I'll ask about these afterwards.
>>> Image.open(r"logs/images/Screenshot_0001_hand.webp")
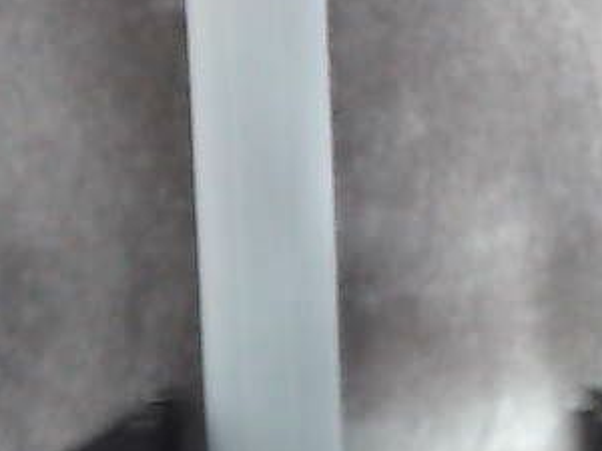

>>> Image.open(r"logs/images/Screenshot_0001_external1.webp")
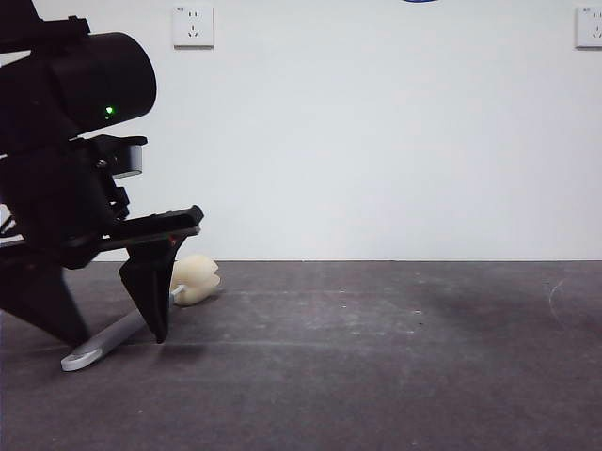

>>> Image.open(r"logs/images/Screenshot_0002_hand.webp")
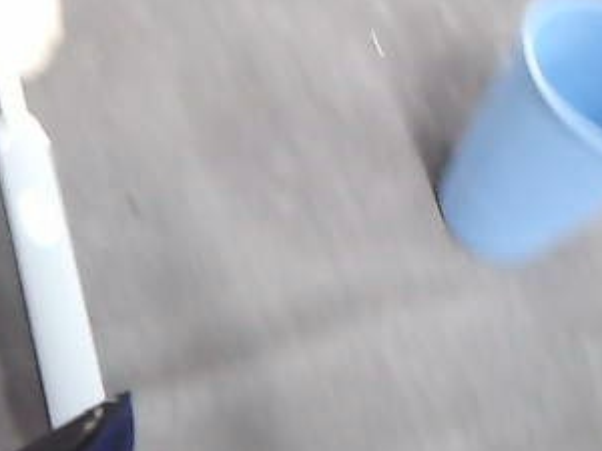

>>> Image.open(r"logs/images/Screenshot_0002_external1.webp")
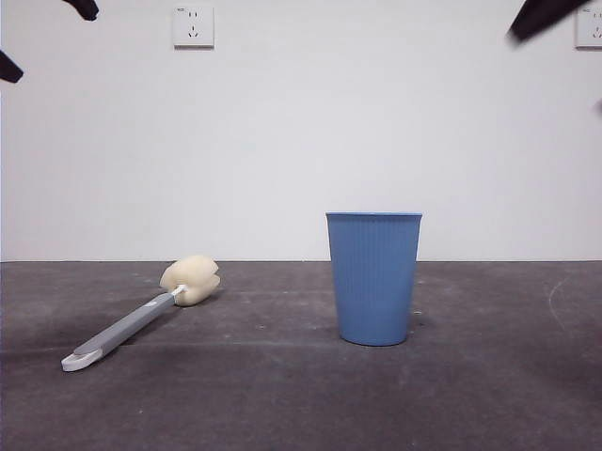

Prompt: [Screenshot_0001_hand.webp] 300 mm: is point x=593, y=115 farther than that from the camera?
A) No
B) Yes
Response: A) No

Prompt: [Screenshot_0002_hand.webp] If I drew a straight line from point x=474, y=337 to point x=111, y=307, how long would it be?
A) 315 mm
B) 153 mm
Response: B) 153 mm

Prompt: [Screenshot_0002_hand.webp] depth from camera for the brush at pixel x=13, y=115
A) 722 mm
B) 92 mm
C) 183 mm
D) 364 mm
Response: D) 364 mm

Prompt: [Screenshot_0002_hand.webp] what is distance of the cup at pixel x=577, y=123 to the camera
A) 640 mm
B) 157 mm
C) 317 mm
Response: C) 317 mm

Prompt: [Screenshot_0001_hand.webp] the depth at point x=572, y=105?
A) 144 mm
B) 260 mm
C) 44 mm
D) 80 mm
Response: A) 144 mm

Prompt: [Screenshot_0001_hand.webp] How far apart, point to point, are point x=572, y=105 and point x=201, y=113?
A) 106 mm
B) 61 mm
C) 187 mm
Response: B) 61 mm

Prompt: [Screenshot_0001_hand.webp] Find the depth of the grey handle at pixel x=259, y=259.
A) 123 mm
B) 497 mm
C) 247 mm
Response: A) 123 mm

